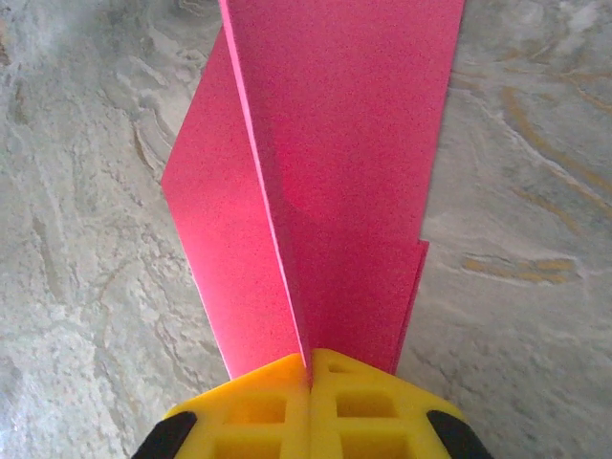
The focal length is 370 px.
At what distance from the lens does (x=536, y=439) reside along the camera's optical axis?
7.7 cm

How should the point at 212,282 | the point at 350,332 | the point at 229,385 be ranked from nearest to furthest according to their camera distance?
the point at 229,385 < the point at 350,332 < the point at 212,282

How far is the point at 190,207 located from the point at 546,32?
4.72 inches

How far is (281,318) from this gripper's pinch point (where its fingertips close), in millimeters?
18

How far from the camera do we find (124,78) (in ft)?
0.544

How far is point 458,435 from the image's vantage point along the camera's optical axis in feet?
0.185

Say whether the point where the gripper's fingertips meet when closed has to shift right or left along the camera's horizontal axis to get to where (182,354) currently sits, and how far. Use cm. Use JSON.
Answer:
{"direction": "left", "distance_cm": 3.9}

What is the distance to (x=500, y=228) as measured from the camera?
0.092m

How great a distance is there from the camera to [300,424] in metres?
0.060

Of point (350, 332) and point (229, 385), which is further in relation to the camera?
point (350, 332)

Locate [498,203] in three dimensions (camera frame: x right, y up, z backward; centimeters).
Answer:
(4.8, 0.7, -9.4)

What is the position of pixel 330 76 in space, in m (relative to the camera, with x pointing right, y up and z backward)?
(0.007, 0.050, -0.120)

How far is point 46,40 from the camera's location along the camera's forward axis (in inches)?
7.93

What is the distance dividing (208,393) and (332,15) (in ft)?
0.396

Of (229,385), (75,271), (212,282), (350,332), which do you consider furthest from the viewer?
(75,271)

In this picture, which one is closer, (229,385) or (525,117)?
(229,385)

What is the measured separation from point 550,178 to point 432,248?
33 mm

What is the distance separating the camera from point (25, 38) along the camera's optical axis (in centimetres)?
21.1

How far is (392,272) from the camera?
98 millimetres

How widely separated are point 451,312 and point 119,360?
10.4cm

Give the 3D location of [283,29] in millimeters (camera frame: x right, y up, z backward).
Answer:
(-8, 72, -132)

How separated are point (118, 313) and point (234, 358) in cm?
4.9

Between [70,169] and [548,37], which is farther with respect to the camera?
[70,169]

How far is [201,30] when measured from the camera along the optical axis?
0.157 metres

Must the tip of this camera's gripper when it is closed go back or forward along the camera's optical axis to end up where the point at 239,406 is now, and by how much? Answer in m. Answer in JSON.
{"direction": "back", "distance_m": 0.023}

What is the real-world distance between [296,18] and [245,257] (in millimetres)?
86

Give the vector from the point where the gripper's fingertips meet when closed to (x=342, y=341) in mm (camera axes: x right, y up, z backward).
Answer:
(8, 6, -4)
